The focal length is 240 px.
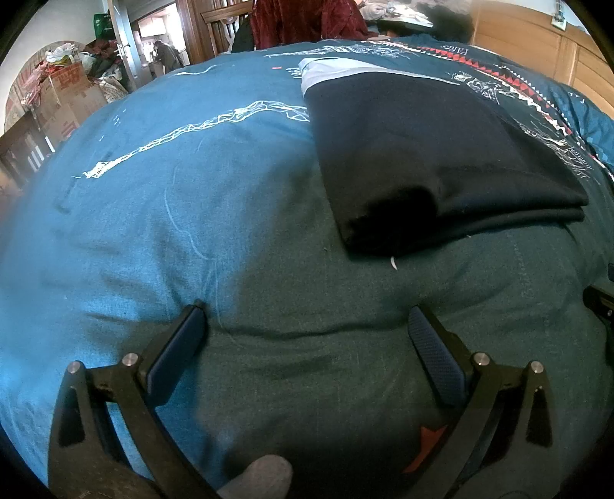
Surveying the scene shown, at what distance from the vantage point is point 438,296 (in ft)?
0.317

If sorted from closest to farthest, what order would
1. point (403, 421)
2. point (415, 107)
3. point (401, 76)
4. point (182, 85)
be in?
point (403, 421)
point (415, 107)
point (401, 76)
point (182, 85)

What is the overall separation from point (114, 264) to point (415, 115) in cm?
23.1

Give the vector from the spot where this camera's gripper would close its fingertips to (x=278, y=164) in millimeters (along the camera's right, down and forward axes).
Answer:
(-17, -89, 21)

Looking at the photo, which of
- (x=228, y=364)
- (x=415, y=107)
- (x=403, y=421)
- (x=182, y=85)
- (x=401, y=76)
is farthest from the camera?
(x=182, y=85)

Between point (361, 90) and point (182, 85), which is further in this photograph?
point (182, 85)

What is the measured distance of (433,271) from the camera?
0.100 m

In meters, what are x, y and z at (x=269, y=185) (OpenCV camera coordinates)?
(-0.020, -0.036, 0.138)

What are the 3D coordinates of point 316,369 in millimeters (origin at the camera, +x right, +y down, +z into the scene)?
(5, 50, 88)

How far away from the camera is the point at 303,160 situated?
15.4 cm

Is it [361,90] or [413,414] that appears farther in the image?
[361,90]

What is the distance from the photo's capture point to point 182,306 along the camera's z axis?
0.102 metres

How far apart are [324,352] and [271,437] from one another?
43mm

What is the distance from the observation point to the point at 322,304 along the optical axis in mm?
102

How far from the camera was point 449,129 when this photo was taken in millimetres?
139

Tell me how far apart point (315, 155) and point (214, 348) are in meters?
0.135

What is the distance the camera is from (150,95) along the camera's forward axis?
390mm

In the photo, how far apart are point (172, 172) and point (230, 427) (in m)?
0.172

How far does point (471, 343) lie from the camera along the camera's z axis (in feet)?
0.259

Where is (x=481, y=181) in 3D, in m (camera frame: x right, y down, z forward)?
(0.104, -0.038, 0.105)

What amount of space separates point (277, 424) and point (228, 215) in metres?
0.106

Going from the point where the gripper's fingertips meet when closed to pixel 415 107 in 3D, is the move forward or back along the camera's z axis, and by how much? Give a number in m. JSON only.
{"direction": "forward", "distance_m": 0.026}

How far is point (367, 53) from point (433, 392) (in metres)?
0.739

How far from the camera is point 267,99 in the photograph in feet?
0.788

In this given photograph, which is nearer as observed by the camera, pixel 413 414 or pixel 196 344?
pixel 413 414

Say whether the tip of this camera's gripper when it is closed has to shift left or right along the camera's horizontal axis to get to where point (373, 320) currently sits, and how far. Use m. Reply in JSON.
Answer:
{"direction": "right", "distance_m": 0.031}

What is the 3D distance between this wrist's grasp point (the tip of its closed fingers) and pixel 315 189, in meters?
0.070
